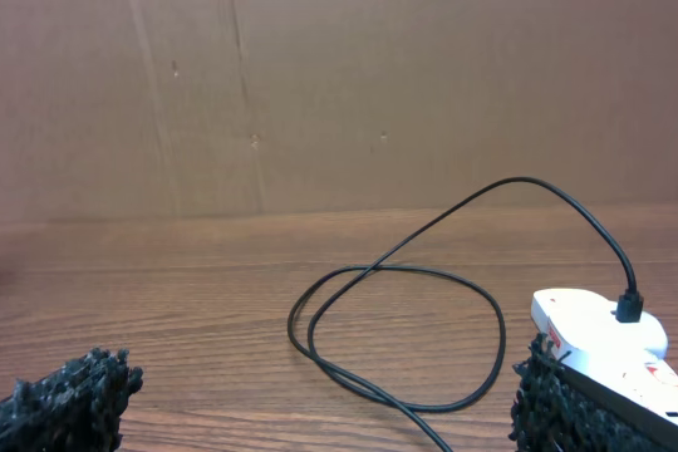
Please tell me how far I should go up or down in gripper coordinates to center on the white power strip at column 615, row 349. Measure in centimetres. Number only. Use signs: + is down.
11.6

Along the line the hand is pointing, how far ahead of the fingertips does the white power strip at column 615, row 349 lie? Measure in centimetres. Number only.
14.0

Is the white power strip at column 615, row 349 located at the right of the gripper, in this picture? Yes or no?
Yes

